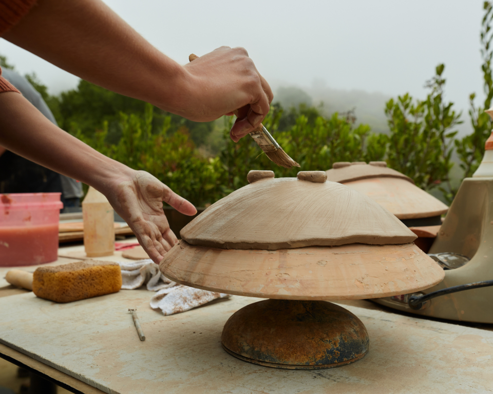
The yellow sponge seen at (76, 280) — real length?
around 15.0 centimetres
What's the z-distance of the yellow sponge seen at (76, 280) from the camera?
around 85.3 centimetres
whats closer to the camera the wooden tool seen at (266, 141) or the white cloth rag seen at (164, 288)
the wooden tool
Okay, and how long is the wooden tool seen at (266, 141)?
around 21.5 centimetres
